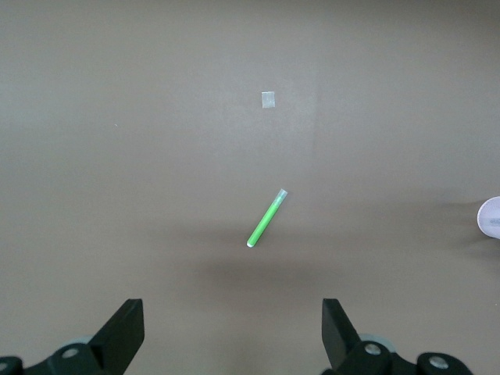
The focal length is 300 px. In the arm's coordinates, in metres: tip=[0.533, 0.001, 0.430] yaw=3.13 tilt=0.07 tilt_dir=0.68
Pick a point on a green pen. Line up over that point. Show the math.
Green pen: at (266, 219)
Where the gripper would land: (258, 193)
Gap right in the picture ≈ 0.016 m
Gap up in the picture ≈ -0.049 m
Picture right, in the arm's axes = (cos(yaw), sin(yaw)) = (cos(3.13), sin(3.13)) = (-1.000, 0.012)
Picture up, in the arm's axes = (-sin(yaw), cos(yaw)) = (-0.012, -1.000)
Move = gap right × picture right + gap up × picture up = 0.016 × (-1.000, 0.012) + (-0.049) × (-0.012, -1.000) = (-0.015, 0.049) m
Goal = tip + move = (0.533, 0.001) + (-0.015, 0.049) = (0.518, 0.050) m
Distance to move = √((-0.015)² + 0.049²) = 0.051 m
Lined up already (within 0.02 m)? 0.051 ≥ 0.02, so no
